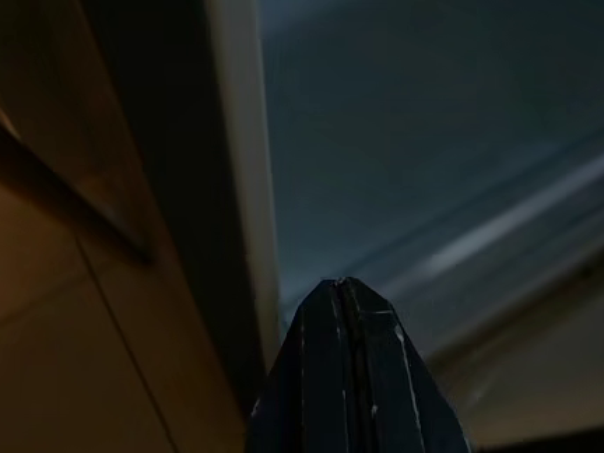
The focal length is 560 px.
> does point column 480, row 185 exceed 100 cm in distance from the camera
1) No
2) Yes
1
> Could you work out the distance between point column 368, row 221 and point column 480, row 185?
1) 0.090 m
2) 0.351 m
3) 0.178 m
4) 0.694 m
1
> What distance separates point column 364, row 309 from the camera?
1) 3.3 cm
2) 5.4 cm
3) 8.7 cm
3
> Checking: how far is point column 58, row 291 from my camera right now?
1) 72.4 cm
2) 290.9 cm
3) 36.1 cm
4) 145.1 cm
1
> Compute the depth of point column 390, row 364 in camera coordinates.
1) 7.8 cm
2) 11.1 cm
1
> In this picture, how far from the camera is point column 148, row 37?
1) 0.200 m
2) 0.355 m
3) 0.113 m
3
